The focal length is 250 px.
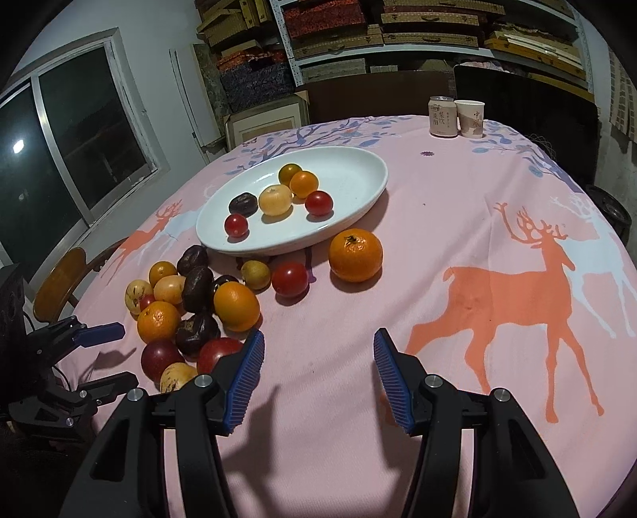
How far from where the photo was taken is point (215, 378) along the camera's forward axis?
7.9 centimetres

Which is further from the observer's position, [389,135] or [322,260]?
[389,135]

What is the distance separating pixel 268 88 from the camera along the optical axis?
1.304 metres

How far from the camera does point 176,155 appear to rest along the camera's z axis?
124.5 cm

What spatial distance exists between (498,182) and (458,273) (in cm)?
20.5

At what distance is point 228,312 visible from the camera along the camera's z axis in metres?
0.176

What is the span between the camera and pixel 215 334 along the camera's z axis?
186 millimetres

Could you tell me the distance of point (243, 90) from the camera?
1.348 metres

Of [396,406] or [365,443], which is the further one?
[365,443]

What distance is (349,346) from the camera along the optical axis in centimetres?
16.2

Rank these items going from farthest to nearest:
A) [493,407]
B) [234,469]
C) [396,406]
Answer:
[234,469] > [396,406] > [493,407]

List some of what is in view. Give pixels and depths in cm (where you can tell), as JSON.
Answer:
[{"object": "lone orange", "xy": [355, 255], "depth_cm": 18.3}, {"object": "paper cup", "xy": [469, 119], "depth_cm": 38.0}, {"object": "wooden chair", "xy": [59, 283]}, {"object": "large orange", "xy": [157, 320], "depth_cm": 17.9}, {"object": "drink can", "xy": [442, 117], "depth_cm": 39.6}, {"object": "white plate", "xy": [366, 167], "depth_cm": 31.5}]

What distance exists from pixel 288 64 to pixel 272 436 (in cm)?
177.1

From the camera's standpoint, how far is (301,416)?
13.1cm

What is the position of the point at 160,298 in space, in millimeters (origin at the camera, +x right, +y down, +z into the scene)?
(-160, 27, 208)

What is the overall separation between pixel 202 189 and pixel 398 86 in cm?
121.7

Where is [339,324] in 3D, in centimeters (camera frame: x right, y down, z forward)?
(1.4, 3.9, 17.8)

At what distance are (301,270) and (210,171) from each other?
513mm
